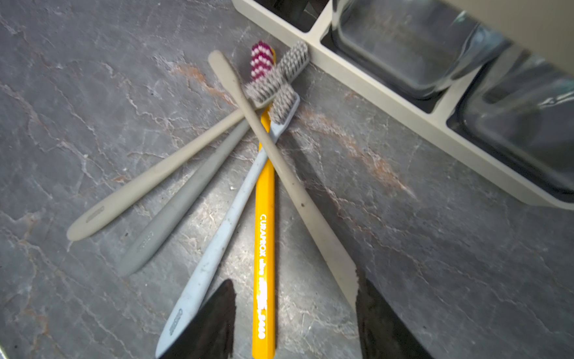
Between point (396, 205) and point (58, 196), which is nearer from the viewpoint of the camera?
point (396, 205)

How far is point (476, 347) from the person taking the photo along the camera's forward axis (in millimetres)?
126

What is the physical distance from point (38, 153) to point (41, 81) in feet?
0.171

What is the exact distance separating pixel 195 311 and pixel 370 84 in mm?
165

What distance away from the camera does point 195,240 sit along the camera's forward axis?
0.152 m

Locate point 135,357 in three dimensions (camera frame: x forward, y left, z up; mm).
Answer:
(162, 105, -115)

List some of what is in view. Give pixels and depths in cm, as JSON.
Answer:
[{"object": "grey toothbrush", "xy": [181, 199], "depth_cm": 14.3}, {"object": "yellow plastic toothbrush", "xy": [265, 216], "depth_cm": 13.5}, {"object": "cream-white oblong toothbrush holder", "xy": [385, 103], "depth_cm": 12.1}, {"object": "pale blue flat toothbrush", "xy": [222, 229], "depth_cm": 13.6}, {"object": "grey marbled tabletop", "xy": [454, 284], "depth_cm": 12.6}, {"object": "crossing beige toothbrush", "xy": [284, 168], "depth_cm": 12.1}]

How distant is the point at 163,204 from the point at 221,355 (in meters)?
0.102

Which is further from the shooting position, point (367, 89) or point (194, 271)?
point (194, 271)

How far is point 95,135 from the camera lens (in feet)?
0.538

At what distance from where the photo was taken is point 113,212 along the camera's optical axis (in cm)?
15.2

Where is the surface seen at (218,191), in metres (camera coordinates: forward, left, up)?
(0.148, 0.045, -0.007)

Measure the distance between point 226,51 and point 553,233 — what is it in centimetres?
21.8

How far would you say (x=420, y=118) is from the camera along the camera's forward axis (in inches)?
4.42

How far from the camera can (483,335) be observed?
0.125 metres

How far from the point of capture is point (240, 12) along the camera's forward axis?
5.56 inches

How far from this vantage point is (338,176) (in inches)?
5.33
